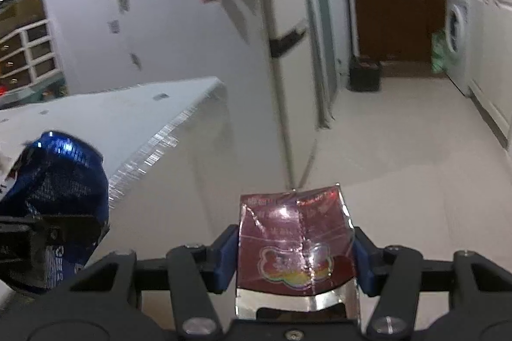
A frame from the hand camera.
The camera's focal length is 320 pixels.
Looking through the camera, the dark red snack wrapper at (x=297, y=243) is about 12 centimetres away.
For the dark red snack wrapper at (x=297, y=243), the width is 5 centimetres.
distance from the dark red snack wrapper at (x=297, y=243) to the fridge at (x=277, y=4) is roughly 113 centimetres
